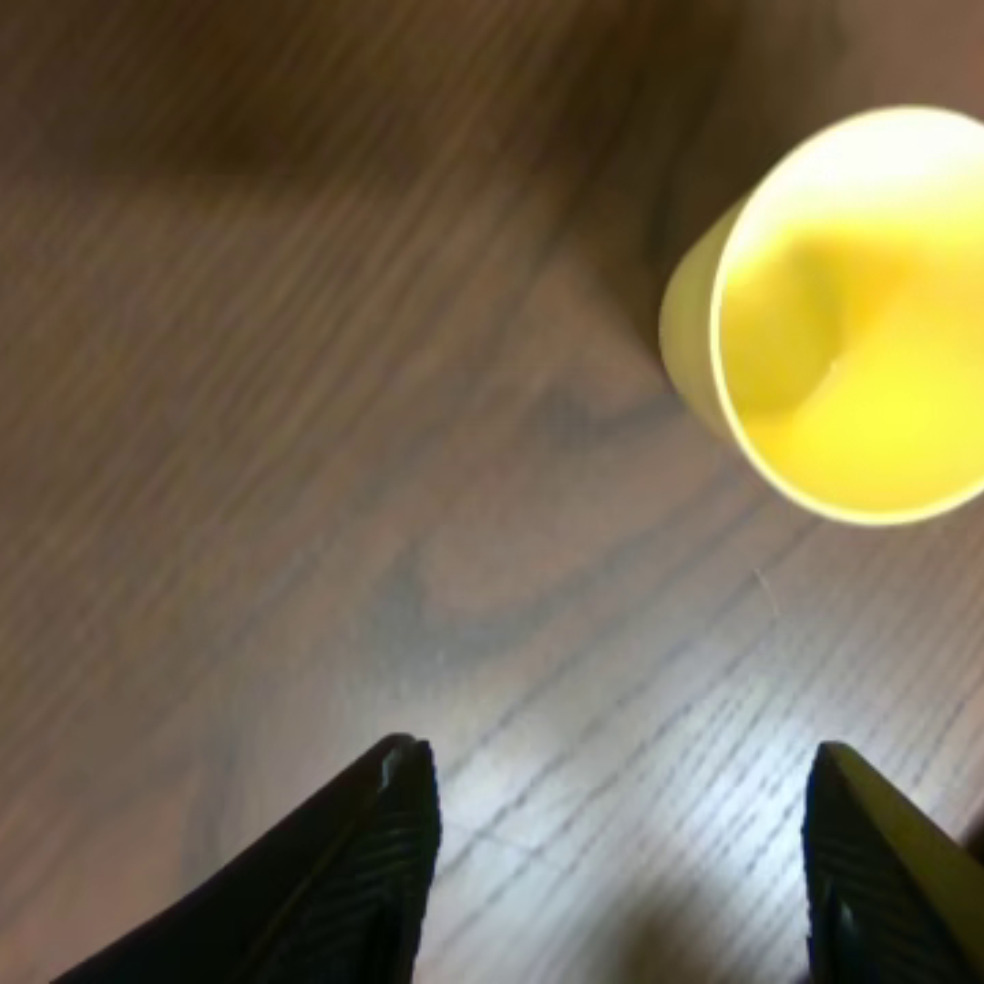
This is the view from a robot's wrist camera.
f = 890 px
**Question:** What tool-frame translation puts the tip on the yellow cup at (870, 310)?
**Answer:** Shift 69 millimeters right, 16 millimeters up and 165 millimeters forward.

